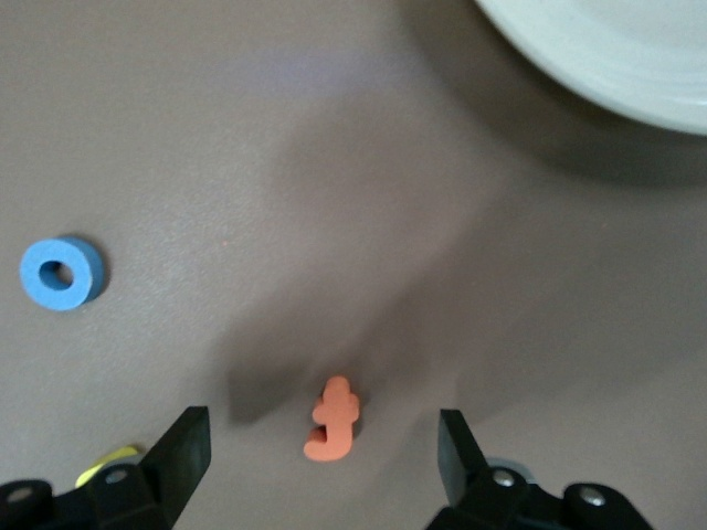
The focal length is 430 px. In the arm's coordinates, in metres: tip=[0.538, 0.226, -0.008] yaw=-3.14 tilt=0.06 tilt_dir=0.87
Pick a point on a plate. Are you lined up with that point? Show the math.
Plate: pixel (632, 55)
Going straight down, the gripper lands at: (328, 422)
Error right in the picture ≈ 0.096 m
Error up in the picture ≈ 0.126 m
Picture right, in the arm's axes = (cos(yaw), sin(yaw)) = (cos(-3.14), sin(-3.14)) = (-1.000, -0.002)
Picture up, in the arm's axes = (-sin(yaw), cos(yaw)) = (0.002, -1.000)
Move = error right · picture right + error up · picture up = 0.096 · (-1.000, -0.002) + 0.126 · (0.002, -1.000) = (-0.096, -0.126) m
Target = tip + move = (0.538, 0.226) + (-0.096, -0.126) = (0.442, 0.100) m
Length of the move = √((-0.096)² + (-0.126)²) = 0.158 m
Lined up (within 0.02 m)? 0.158 ≥ 0.02, so no
